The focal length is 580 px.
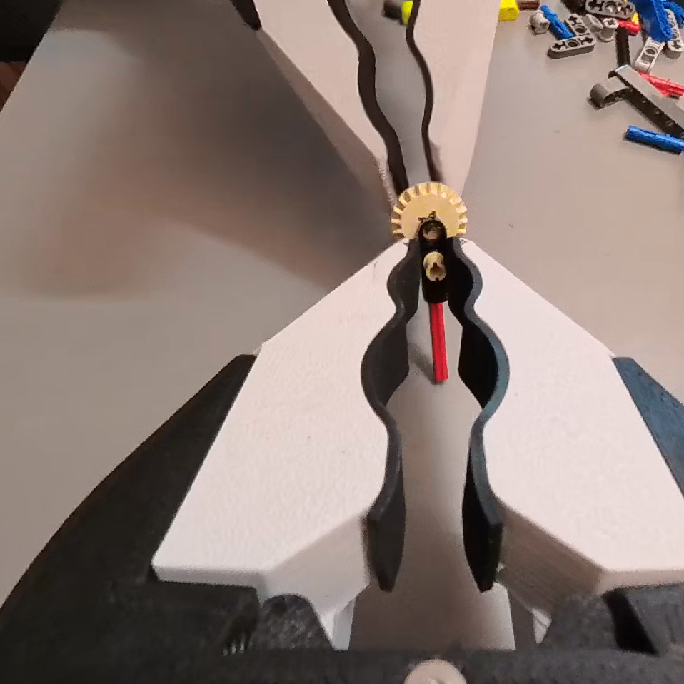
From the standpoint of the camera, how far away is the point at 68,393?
0.632ft

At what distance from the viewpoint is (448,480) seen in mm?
169

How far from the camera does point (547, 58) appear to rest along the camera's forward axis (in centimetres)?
24.1

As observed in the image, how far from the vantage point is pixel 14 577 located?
17.1 cm

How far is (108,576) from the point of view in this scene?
70mm

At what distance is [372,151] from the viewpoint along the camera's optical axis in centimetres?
15.0

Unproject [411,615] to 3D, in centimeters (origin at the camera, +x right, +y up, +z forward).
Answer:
(2.0, -7.0, 15.5)

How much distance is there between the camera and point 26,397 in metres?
0.19

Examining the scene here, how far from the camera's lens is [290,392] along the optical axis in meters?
0.09

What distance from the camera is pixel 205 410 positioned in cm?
8.9

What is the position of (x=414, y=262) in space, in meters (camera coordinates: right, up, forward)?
(0.017, 0.018, 0.123)
